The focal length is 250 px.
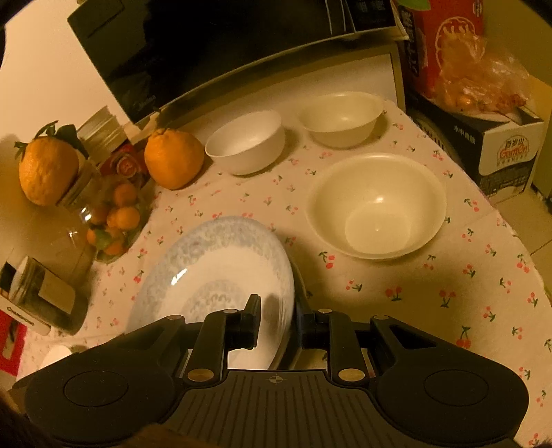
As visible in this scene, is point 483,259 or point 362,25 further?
point 362,25

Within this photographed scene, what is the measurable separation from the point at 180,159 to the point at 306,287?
0.852 feet

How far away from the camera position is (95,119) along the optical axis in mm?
303

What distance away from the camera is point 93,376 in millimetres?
46

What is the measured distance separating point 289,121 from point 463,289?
13.94 inches

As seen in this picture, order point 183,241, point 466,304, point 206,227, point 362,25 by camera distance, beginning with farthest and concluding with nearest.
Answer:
point 362,25 → point 183,241 → point 206,227 → point 466,304

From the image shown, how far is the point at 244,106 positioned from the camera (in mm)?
391

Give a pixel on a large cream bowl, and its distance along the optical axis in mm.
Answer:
[376,207], 234 mm

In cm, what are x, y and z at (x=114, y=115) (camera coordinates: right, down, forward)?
(-27.4, -20.8, 33.7)

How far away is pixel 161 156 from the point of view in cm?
33.0

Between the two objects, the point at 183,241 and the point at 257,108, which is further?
the point at 257,108

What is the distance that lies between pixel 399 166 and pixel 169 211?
0.30 meters

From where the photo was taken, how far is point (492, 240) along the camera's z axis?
16.5 centimetres

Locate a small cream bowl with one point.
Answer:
[341,116]

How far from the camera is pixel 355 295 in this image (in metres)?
0.19

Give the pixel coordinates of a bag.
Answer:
(483, 86)

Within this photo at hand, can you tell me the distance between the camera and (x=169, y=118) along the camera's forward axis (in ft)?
1.31

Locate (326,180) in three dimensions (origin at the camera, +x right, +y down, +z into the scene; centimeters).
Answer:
(4.4, -5.1, 22.3)

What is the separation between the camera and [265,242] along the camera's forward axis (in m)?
0.17

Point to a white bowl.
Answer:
(247,141)

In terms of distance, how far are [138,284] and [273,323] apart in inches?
8.54
